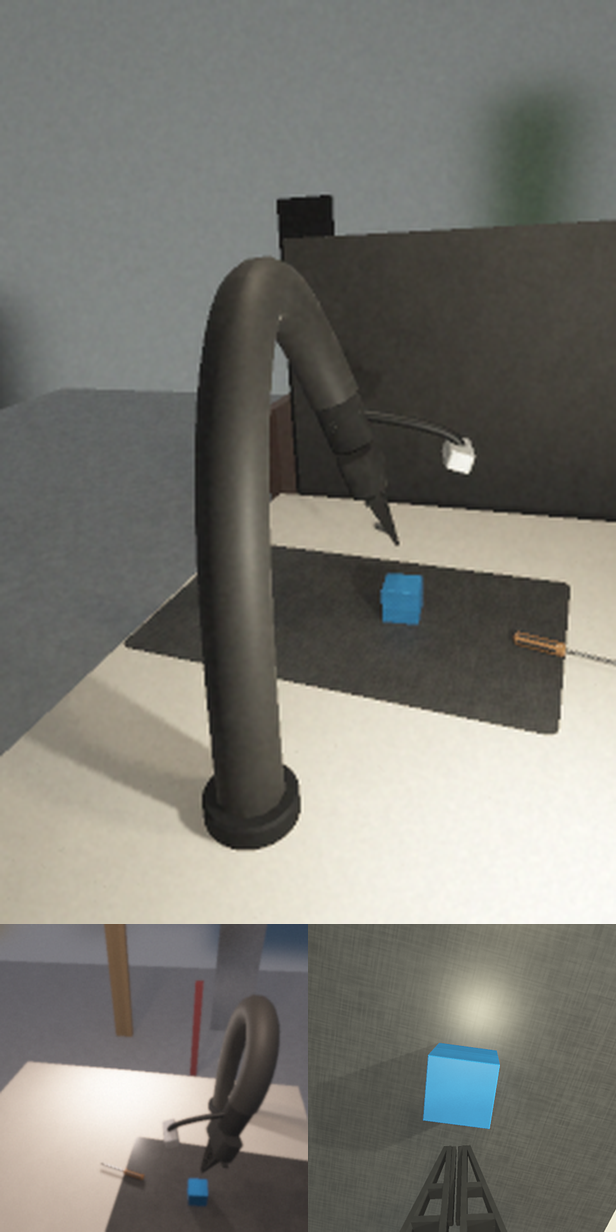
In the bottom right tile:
Input: Using depth, how far is the block at pixel 461,1085 from the spot at 355,1229? Tell me briefly.
Output: About 21.6 centimeters apart.
Input: quick check: the spot at 551,1043 or the block at pixel 461,1085 closer to cam? Tell me briefly.
Output: The block at pixel 461,1085 is closest.
Input: The spot at 487,963 and the spot at 391,1219: which of them is farther from the lens? Tell me briefly.
Output: The spot at 391,1219.
Input: Along the viewing direction, how far away is the spot at 506,1132? Tell me briefly.
Output: Depth: 24.4 centimeters.
Input: How far back from the lens is the spot at 458,1057? Tell me briefly.
Output: That's 18.2 centimeters.
Input: Depth order question: does the spot at 447,925 come after the spot at 355,1229 going away from the camera?
Output: No.
Input: Now find how far the spot at 551,1043 is from the spot at 506,1132. Tell me briefly.
Output: About 8.8 centimeters.
